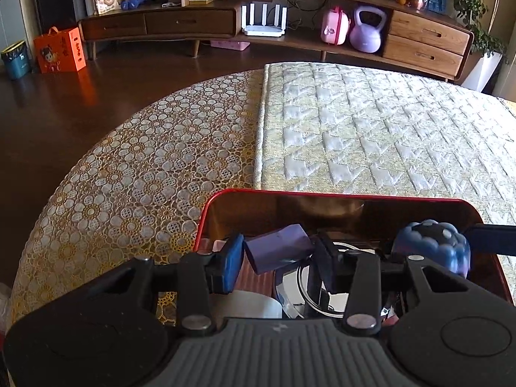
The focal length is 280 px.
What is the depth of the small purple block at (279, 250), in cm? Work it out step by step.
Physical span ≈ 1.9 cm
Endpoints: (273, 231), (285, 265)
Span in the image = √((285 − 273)² + (265 − 231)²) = 36 px
Depth = focal length × physical span ÷ span in the image = 280 × 1.9 ÷ 36 = 14.8 cm
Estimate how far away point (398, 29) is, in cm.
127.7
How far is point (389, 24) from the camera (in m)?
1.274
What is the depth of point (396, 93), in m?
0.394
